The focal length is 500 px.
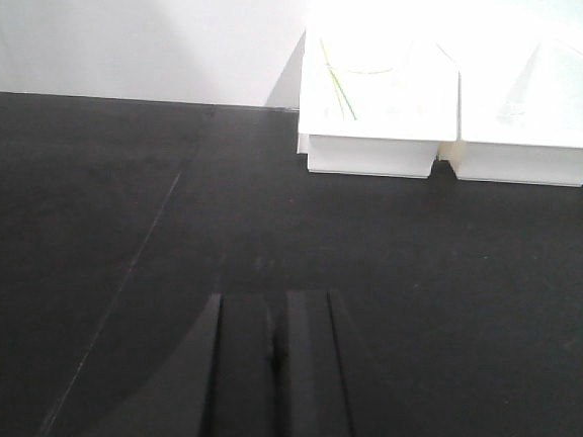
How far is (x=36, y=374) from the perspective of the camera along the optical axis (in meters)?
0.292

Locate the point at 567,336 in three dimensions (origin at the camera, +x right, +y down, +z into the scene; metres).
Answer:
(0.185, 0.079, 0.348)

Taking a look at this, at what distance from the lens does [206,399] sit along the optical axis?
2.99 inches

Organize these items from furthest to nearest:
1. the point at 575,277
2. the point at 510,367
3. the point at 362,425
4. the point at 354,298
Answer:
the point at 575,277, the point at 354,298, the point at 510,367, the point at 362,425

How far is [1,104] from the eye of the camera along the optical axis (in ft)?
2.175

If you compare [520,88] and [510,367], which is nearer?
[510,367]

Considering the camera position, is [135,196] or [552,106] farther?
[552,106]

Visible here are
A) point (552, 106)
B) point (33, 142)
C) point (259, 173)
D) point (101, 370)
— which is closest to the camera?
point (101, 370)

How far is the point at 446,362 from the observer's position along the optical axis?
319mm

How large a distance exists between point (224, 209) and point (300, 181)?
94 mm

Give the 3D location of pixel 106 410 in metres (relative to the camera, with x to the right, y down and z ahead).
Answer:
(-0.102, 0.106, 0.278)

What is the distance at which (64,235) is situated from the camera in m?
0.414

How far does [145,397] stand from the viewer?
0.076 metres

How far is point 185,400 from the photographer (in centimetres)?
7.6

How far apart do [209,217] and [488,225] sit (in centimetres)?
25.1

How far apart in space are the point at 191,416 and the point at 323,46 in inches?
20.40

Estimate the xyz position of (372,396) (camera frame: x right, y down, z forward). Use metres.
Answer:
(0.013, 0.028, 0.079)

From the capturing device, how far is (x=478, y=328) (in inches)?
13.69

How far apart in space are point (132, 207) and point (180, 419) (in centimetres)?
40.9

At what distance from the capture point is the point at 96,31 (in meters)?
0.668

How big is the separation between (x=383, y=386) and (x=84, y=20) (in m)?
0.711
